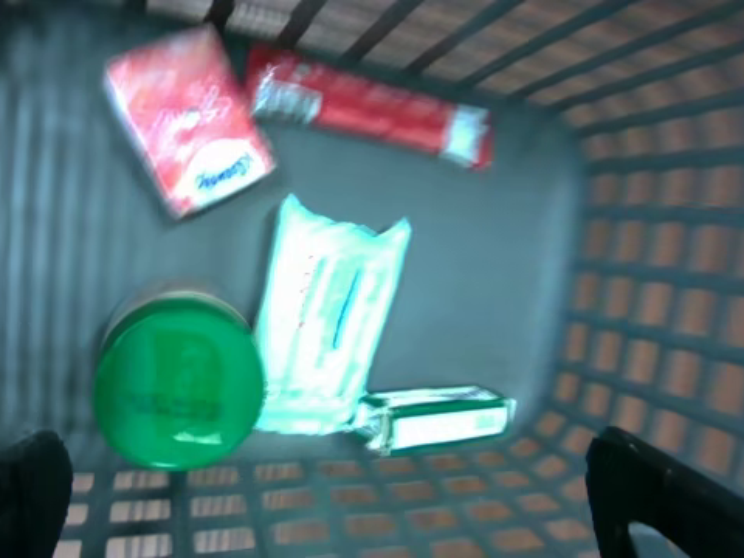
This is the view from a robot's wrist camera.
From where the fingers are now, what move reaches the packet @ x=301, y=92? Give all three directions. (in millimetres)
Answer:
Left 15 millimeters, up 45 millimeters and forward 208 millimeters.
Give the horizontal offset in the image from the fingertips to the green-lidded jar. (in millimetres)
Answer:
Left 56 millimeters.
Depth to the package @ x=335, y=268, please. (in millimetres)
Answer:
264 millimeters.
